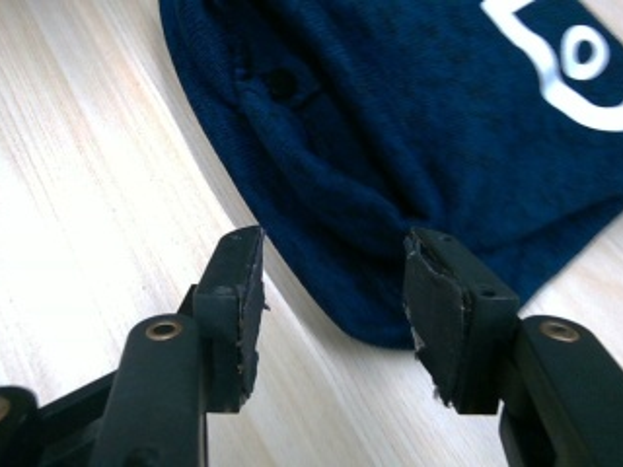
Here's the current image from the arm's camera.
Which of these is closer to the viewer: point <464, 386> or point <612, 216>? Point <464, 386>.
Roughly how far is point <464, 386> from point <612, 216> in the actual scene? About 14.6 centimetres.
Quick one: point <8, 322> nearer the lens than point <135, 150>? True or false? True.
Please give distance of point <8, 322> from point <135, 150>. About 8.1 centimetres.
